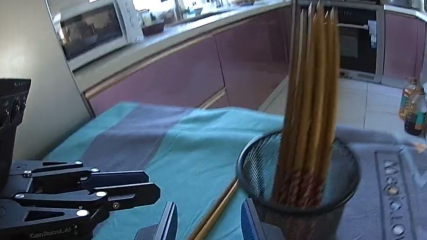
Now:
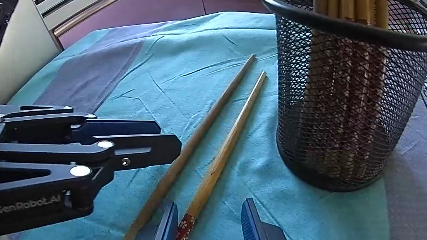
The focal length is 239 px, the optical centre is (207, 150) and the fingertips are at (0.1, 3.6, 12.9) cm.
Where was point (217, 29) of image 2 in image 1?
[224, 130]
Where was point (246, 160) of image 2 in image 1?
out of view
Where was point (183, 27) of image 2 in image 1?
[198, 121]
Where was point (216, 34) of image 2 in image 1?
[222, 136]
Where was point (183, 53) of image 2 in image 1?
[195, 151]
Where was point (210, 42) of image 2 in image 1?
[217, 143]
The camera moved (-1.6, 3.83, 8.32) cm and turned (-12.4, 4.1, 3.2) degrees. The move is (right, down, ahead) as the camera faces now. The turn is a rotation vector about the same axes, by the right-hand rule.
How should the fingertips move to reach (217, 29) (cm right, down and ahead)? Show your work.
In image 1: (224, 130)
Lens distortion: too large to triangulate
Depth ≈ 25.9 cm
Right of the camera ≈ 1.2 cm
Down from the camera ≈ -14.4 cm
Offset = (right, down, depth) - fingertips = (1.2, -14.4, 25.9) - (0.1, 3.6, 12.9) = (1.1, -18.0, 13.0) cm
If I closed now, would that point be between the fingertips? no
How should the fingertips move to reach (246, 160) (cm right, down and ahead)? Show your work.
In image 1: out of view, so can't triangulate
Depth ≈ 14.7 cm
Right of the camera = (x - centre x) × depth / focal length = (246 - 207) × 14.7 / 239 = 2.4 cm
Down from the camera = (y - centre y) × depth / focal length = (160 - 150) × 14.7 / 239 = 0.6 cm
Offset = (right, down, depth) - fingertips = (2.4, 0.6, 14.7) - (0.1, 3.6, 12.9) = (2.3, -3.0, 1.8) cm
If I closed now, would that point be between the fingertips? no
